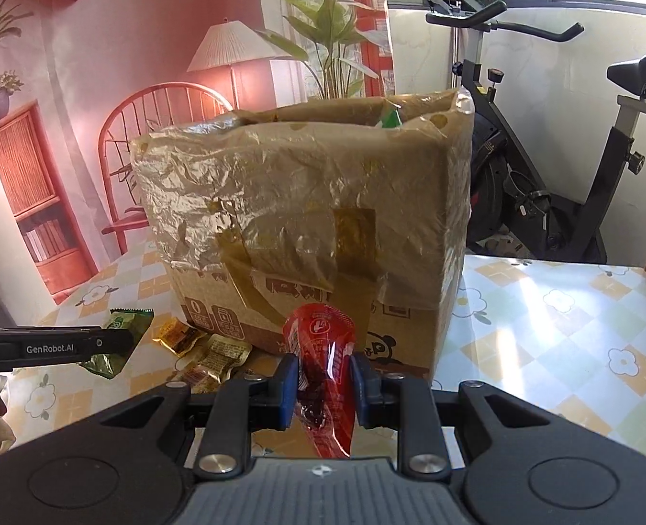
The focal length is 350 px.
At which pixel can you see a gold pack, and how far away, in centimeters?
(224,357), 35.5 centimeters

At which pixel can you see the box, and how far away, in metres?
[306,226], 0.247 metres

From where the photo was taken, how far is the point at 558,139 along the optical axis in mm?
1024

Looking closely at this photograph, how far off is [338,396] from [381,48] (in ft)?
3.600

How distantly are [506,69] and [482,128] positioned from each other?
397 mm

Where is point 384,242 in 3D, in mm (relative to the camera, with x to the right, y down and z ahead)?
(39, -13, 227)

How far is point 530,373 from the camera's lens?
28.3 cm

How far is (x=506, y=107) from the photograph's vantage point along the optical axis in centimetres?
120.0

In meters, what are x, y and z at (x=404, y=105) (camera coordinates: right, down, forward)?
(0.087, -0.170, 0.353)

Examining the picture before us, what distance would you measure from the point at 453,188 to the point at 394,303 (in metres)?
0.090

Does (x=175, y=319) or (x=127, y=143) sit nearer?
(x=175, y=319)

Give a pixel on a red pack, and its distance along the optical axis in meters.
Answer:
(325, 369), 0.116 meters

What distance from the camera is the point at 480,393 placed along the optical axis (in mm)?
80

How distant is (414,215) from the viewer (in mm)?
209

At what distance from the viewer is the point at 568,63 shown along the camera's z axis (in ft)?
2.759

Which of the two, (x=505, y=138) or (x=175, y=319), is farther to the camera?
(x=505, y=138)

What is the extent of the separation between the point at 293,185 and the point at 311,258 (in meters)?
0.055

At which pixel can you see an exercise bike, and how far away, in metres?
(602, 189), 0.691 metres

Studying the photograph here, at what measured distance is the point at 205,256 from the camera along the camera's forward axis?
1.041 feet

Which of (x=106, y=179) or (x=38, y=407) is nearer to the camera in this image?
(x=38, y=407)

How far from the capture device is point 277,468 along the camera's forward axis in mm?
54
